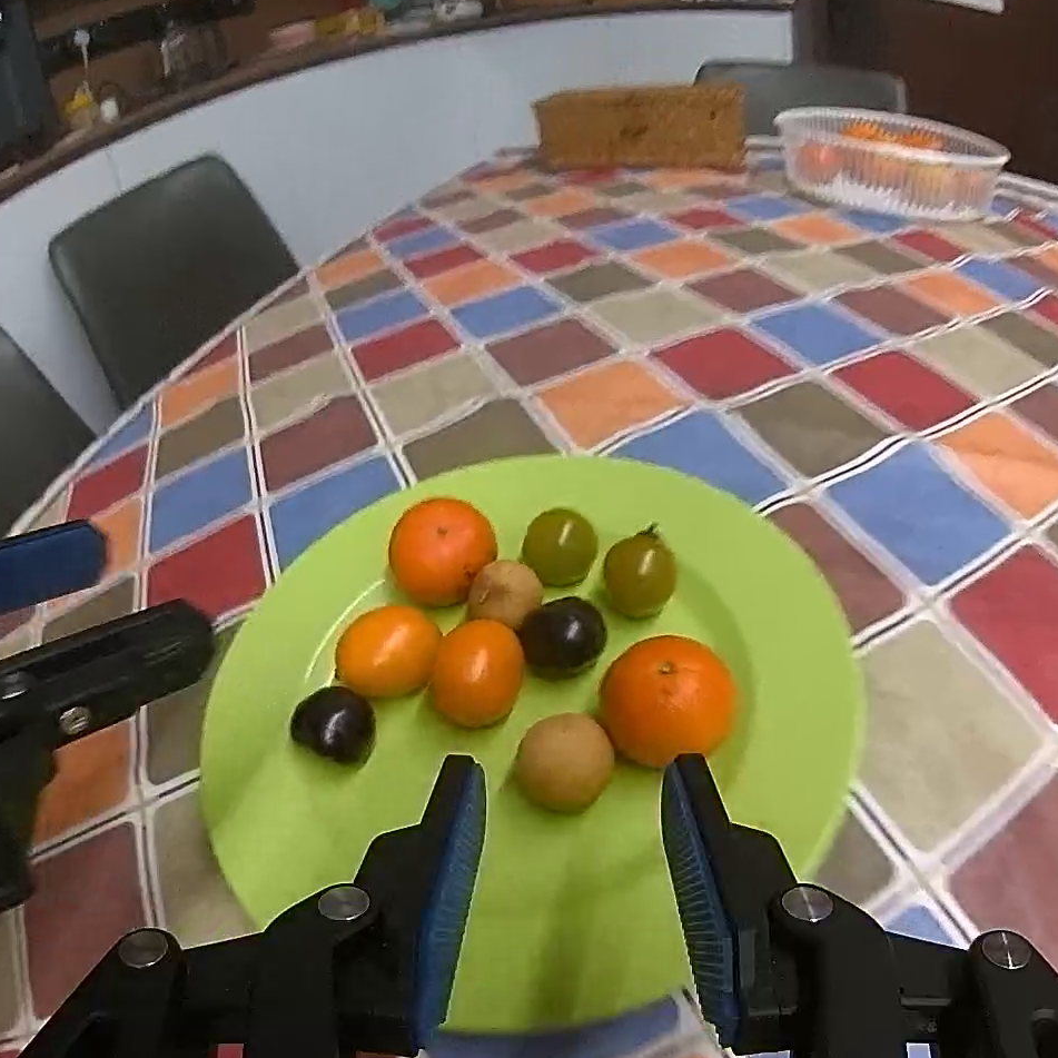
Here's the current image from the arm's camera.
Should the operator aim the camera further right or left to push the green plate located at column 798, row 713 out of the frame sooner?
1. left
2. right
1
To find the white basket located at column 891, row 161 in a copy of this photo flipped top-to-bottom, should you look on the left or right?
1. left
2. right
2
